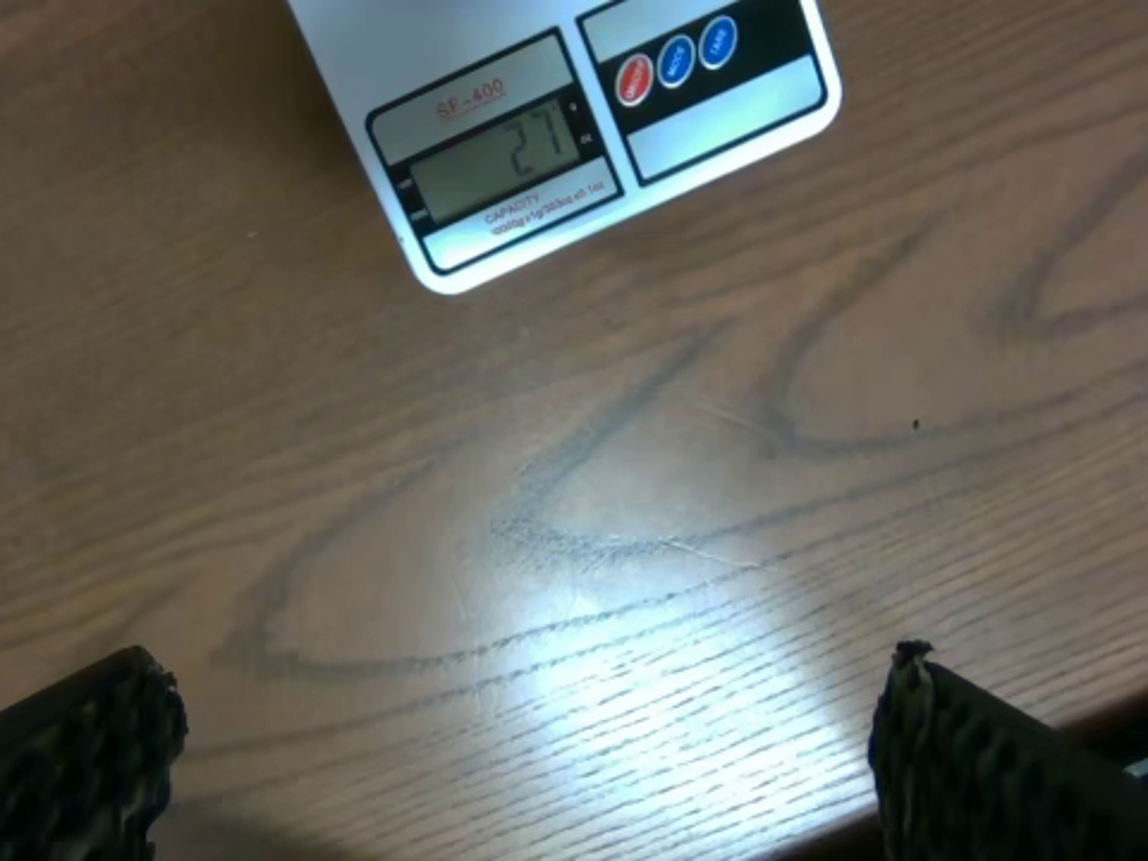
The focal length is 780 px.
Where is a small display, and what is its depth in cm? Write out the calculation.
Position in the image: (520, 151)
Endpoints: (424, 195), (569, 127)
Size in the image = √((569 − 424)² + (195 − 127)²) = 160 px
Real size ≈ 5.1 cm
Depth = focal length × real size ÷ size in the image = 780 × 5.1 ÷ 160 = 24.9 cm
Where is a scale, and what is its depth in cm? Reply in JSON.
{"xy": [541, 111], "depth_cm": 24.4}
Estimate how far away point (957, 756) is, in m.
0.08
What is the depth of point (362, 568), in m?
0.28
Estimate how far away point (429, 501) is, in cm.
27.9
